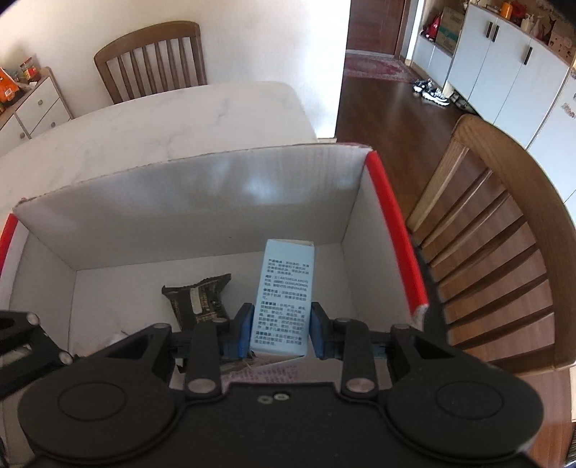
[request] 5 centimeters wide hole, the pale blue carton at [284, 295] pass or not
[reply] yes
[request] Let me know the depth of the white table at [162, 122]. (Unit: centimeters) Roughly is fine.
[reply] 34 centimeters from the camera.
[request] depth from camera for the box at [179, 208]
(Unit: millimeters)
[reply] 173 millimeters from the camera.
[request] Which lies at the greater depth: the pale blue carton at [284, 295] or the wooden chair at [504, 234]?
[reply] That would be the wooden chair.
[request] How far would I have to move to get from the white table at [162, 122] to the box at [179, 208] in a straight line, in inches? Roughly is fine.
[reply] They're about 10 inches apart.
